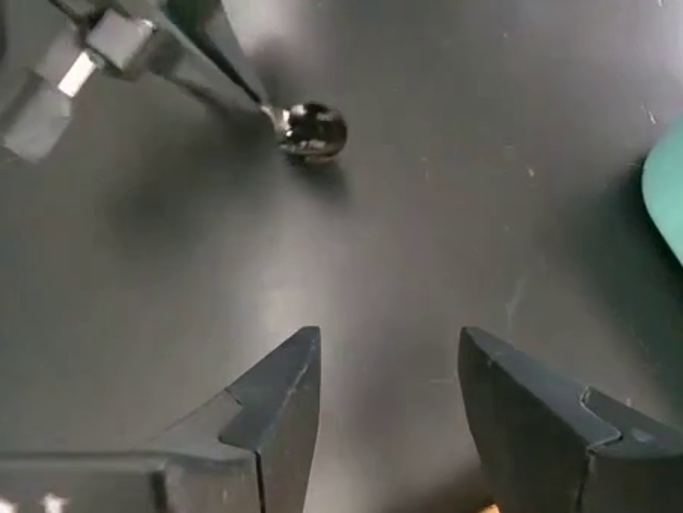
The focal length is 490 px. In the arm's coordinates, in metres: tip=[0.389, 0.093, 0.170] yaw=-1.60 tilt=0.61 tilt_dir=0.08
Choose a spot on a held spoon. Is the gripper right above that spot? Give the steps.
Held spoon: pixel (314, 130)
Going straight down, the gripper lands at: (396, 374)
Gap right in the picture ≈ -0.044 m
Gap up in the picture ≈ 0.134 m
Picture right, in the arm's axes = (cos(yaw), sin(yaw)) = (cos(-1.60), sin(-1.60)) = (-0.029, -1.000)
Picture up, in the arm's axes = (-sin(yaw), cos(yaw)) = (1.000, -0.029)
Move = gap right × picture right + gap up × picture up = -0.044 × (-0.029, -1.000) + 0.134 × (1.000, -0.029) = (0.135, 0.040) m
Target = tip + move = (0.389, 0.093) + (0.135, 0.040) = (0.524, 0.133) m
Length of the move = √(0.135² + 0.040²) = 0.141 m
Lined up (within 0.02 m)? 0.141 ≥ 0.02, so no
